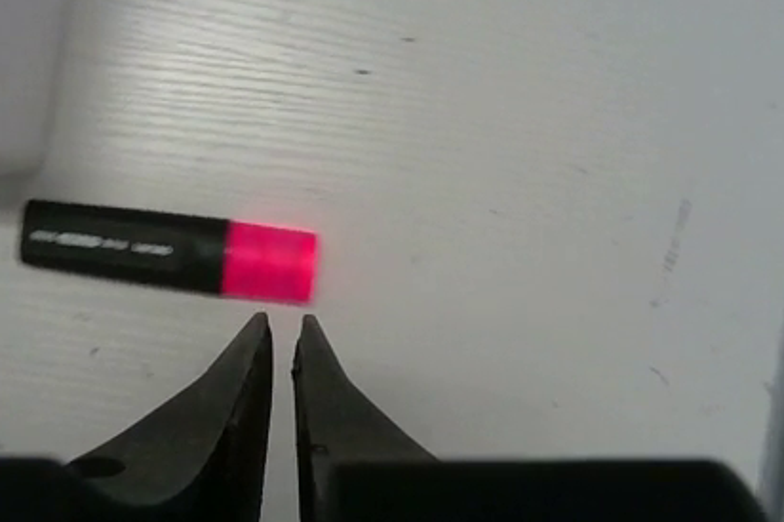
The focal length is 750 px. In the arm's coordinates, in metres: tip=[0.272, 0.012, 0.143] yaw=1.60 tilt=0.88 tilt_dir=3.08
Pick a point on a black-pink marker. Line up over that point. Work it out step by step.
Black-pink marker: at (137, 246)
Spot straight below the gripper: (261, 291)
Error right in the image ≈ -0.044 m
Error up in the image ≈ 0.016 m
Image right, in the arm's axes = (cos(yaw), sin(yaw)) = (cos(1.60), sin(1.60)) = (-0.029, 1.000)
Image up, in the arm's axes = (-sin(yaw), cos(yaw)) = (-1.000, -0.029)
Move = error right · image right + error up · image up = -0.044 · (-0.029, 1.000) + 0.016 · (-1.000, -0.029) = (-0.015, -0.044) m
Goal = tip + move = (0.272, 0.012) + (-0.015, -0.044) = (0.257, -0.032) m
Length of the move = √((-0.015)² + (-0.044)²) = 0.046 m
Already lined up (within 0.02 m)? 0.046 ≥ 0.02, so no
